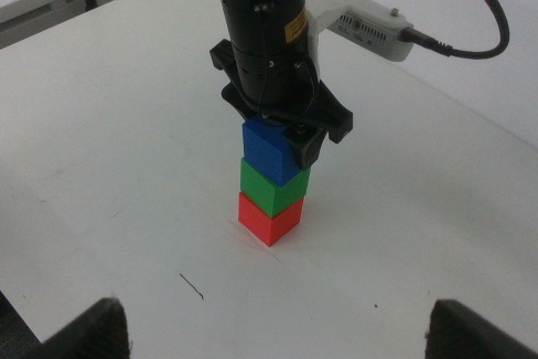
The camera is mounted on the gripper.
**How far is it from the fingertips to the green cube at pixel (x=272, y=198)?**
About 35.7 centimeters.

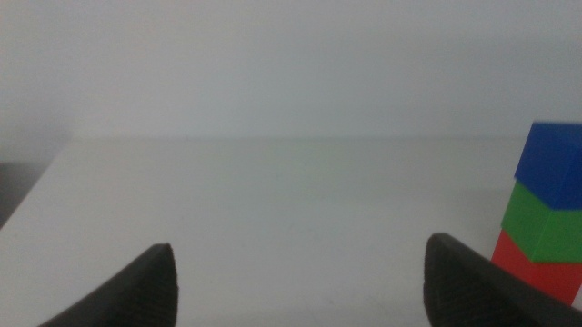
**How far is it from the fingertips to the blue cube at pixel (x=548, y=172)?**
About 25.9 centimeters.

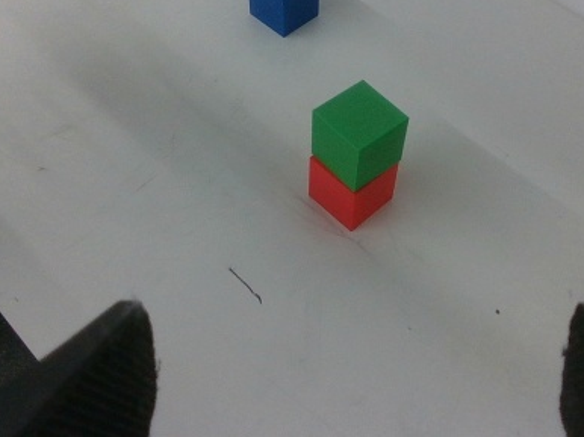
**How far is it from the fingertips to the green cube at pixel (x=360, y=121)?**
About 36.8 centimeters.

